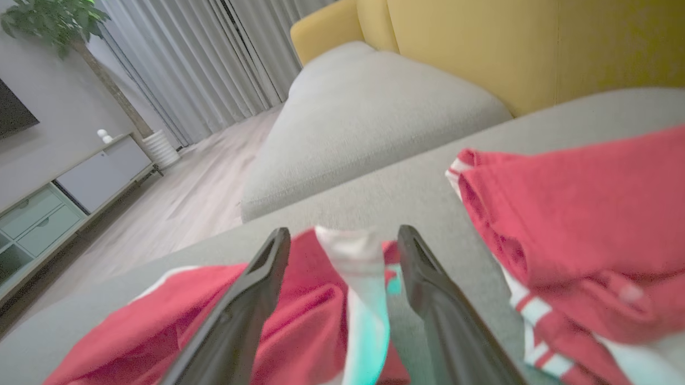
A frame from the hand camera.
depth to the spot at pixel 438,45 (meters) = 0.79
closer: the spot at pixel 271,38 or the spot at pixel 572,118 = spot at pixel 572,118
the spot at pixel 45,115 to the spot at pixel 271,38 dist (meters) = 2.18
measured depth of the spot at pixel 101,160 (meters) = 2.13
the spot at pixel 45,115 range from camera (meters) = 2.10
